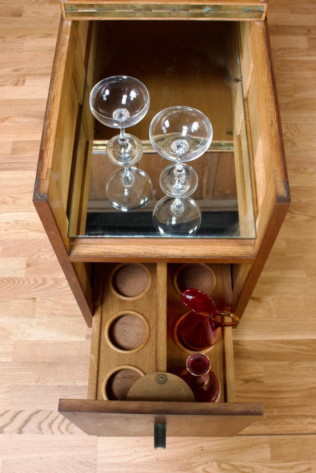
What's the depth of the mirrored shelf in this frame?
[1] 2.9 m
[2] 1.4 m
2
Report the depth value at the round wooden lid disc.
[1] 1.8 m
[2] 0.8 m
[3] 2.8 m
[4] 1.2 m
4
Judging by depth only, is the drawer front panel at column 159, row 413 nearer to the viewer than the pull-out drawer?
[1] No
[2] Yes
2
How far into the scene is the spot at column 241, row 175, counting from the camera?
[1] 1.3 m
[2] 0.8 m
1
